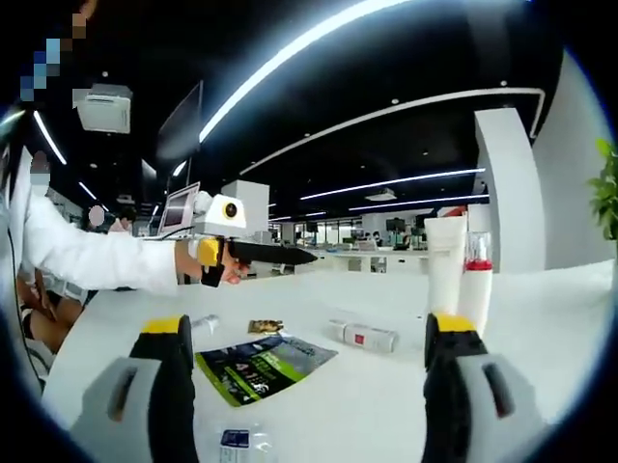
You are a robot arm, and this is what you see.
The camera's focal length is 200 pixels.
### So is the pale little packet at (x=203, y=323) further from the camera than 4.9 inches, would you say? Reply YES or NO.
YES

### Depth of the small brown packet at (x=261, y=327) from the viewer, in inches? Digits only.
13.4

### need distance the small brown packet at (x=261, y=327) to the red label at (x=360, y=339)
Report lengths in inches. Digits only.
7.2

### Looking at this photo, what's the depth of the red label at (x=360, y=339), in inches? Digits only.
10.2

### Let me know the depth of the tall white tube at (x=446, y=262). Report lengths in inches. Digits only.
8.3

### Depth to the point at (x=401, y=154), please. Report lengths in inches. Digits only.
138.4

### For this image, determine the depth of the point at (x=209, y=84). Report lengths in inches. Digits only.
70.8

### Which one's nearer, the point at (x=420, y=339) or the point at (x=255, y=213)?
point at (x=420, y=339)

